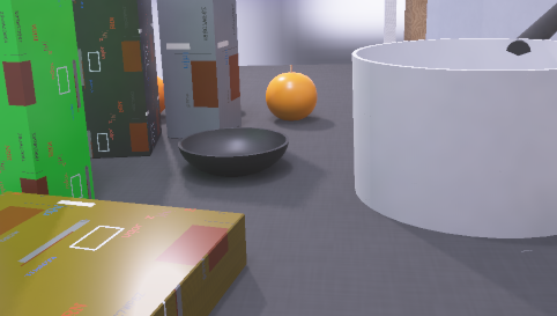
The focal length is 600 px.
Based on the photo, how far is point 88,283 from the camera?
293mm

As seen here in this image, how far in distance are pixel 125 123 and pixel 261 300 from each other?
332 mm

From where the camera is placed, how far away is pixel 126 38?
0.591 metres

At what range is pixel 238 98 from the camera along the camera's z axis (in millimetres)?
724

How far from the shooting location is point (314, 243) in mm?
414

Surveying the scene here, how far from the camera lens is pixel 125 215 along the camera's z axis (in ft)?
1.231

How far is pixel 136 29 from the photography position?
1.933ft

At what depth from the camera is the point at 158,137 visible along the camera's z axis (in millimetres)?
693

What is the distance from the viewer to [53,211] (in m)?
0.386

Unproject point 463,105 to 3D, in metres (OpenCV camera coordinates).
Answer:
(0.121, -0.034, 0.395)

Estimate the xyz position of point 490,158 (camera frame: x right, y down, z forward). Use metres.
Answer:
(0.139, 0.000, 0.400)

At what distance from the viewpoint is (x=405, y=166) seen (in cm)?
43.1

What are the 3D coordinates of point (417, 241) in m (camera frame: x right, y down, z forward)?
(0.095, 0.057, 0.414)
